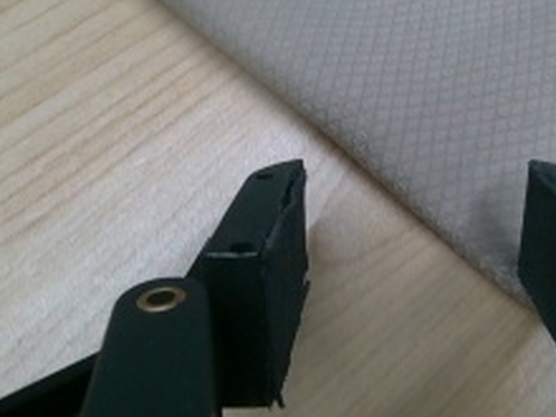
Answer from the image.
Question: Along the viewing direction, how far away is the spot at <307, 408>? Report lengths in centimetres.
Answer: Around 10.3 centimetres.

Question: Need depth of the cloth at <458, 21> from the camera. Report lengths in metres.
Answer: That's 0.113 metres.

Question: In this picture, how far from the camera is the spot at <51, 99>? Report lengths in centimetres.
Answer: I'd estimate 13.3 centimetres.

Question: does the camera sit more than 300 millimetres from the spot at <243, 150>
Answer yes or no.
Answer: no

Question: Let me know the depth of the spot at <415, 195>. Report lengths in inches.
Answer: 4.0 inches from the camera.

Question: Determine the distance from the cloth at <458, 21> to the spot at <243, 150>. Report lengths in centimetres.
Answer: I'd say 5.5 centimetres.

